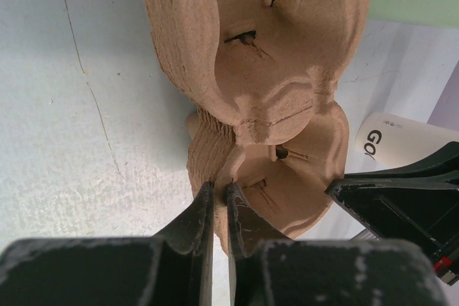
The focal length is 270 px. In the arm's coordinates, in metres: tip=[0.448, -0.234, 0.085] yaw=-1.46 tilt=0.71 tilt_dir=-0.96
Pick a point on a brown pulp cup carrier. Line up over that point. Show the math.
Brown pulp cup carrier: pixel (255, 54)
Where the gripper would land: (196, 166)
Error right in the image: about 0.034 m
Error up in the image: about 0.063 m
Image right, in the arm's axes = (cos(yaw), sin(yaw)) = (cos(-1.46), sin(-1.46)) = (0.111, -0.994)
Image up, in the arm's axes = (-sin(yaw), cos(yaw)) = (0.994, 0.111)
Move = error right * image right + error up * image up = 0.034 * (0.111, -0.994) + 0.063 * (0.994, 0.111) = (0.066, -0.027) m
New position = tip + move = (0.448, -0.234) + (0.066, -0.027) = (0.514, -0.261) m
Length of the move = sqrt(0.066^2 + (-0.027)^2) = 0.071 m
Already lined up (within 0.02 m)? 0.071 >= 0.02, so no
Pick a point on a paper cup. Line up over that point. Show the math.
Paper cup: pixel (398, 140)
Where the gripper would land: (196, 166)
Error right in the image: about 0.298 m
Error up in the image: about -0.080 m, ignoring height (the point only appears above the landing spot because of the viewpoint)
Image right, in the arm's axes = (cos(yaw), sin(yaw)) = (cos(-1.46), sin(-1.46)) = (0.111, -0.994)
Image up, in the arm's axes = (-sin(yaw), cos(yaw)) = (0.994, 0.111)
Move = error right * image right + error up * image up = 0.298 * (0.111, -0.994) + (-0.080) * (0.994, 0.111) = (-0.046, -0.305) m
New position = tip + move = (0.448, -0.234) + (-0.046, -0.305) = (0.402, -0.539) m
Length of the move = sqrt((-0.046)^2 + (-0.305)^2) = 0.308 m
Already lined up (within 0.02 m)? 0.308 >= 0.02, so no
